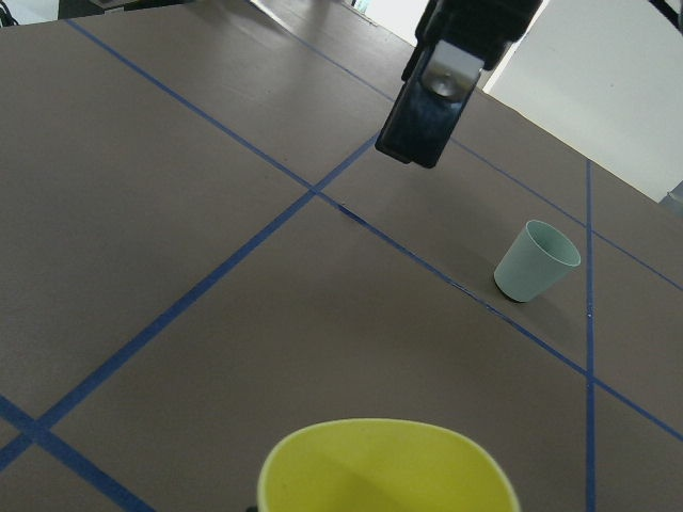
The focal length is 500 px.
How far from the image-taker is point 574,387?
563 mm

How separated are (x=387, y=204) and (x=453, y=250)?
107 mm

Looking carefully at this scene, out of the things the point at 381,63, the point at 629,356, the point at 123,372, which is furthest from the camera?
the point at 381,63

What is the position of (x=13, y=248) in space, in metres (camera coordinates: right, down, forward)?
(-0.256, -0.008, 0.385)

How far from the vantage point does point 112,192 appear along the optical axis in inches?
18.52

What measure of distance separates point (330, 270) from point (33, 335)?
0.901 feet

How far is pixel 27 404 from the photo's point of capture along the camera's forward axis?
1.022 ft

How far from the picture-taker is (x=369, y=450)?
0.188m

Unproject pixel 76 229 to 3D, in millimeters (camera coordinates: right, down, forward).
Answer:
(-227, -24, 423)

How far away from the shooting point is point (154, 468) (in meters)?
0.317

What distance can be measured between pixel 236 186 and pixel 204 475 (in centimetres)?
32.3

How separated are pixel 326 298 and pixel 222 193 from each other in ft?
0.539

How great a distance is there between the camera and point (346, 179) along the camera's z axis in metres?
0.670

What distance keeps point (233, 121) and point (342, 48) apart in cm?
46.4

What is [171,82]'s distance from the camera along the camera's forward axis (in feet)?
2.134

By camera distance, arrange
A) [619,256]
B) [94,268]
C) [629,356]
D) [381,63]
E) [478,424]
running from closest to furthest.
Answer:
[94,268], [478,424], [629,356], [619,256], [381,63]

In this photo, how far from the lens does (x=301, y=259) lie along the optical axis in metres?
0.518

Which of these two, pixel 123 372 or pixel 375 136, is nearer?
pixel 123 372

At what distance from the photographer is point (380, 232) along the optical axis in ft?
2.024

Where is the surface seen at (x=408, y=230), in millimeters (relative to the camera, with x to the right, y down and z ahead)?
(87, -36, 646)

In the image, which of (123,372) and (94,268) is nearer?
(123,372)

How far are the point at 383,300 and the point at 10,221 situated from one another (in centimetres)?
34.7

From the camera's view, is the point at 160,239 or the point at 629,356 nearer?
the point at 160,239
